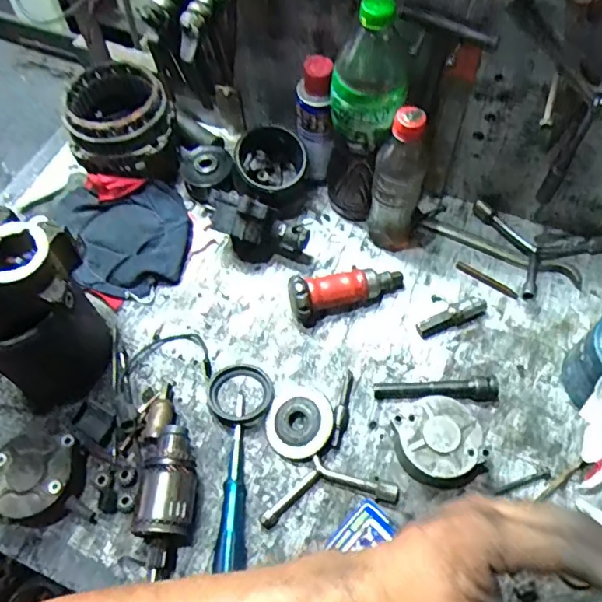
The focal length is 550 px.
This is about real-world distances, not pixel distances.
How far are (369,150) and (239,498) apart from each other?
387 millimetres

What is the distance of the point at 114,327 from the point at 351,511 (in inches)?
13.00

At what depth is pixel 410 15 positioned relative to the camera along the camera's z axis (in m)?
0.517

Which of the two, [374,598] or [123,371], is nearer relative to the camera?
[374,598]

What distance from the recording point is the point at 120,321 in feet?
2.100

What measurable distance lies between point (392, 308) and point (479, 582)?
1.325 feet

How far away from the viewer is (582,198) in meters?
0.647

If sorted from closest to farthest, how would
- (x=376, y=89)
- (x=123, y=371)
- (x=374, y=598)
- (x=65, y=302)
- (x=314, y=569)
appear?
1. (x=374, y=598)
2. (x=314, y=569)
3. (x=65, y=302)
4. (x=376, y=89)
5. (x=123, y=371)

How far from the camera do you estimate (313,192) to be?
0.733m

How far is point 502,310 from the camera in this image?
64.3 cm

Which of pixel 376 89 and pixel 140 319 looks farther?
pixel 140 319

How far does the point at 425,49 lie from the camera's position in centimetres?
54.5

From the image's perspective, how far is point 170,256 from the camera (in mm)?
669

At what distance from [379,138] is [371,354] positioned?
0.234m

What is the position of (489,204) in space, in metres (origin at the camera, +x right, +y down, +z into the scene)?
(0.242, -0.123, 0.708)

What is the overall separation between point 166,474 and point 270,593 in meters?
0.222

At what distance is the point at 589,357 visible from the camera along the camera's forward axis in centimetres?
53.8

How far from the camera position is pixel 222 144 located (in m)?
0.767

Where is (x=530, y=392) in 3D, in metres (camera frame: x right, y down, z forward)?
(0.249, 0.099, 0.597)

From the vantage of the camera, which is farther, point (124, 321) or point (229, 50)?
point (124, 321)

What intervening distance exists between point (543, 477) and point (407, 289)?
0.248m

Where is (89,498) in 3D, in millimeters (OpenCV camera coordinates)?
(-208, 194, 541)

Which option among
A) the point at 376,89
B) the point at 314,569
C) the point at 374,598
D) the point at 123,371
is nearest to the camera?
the point at 374,598
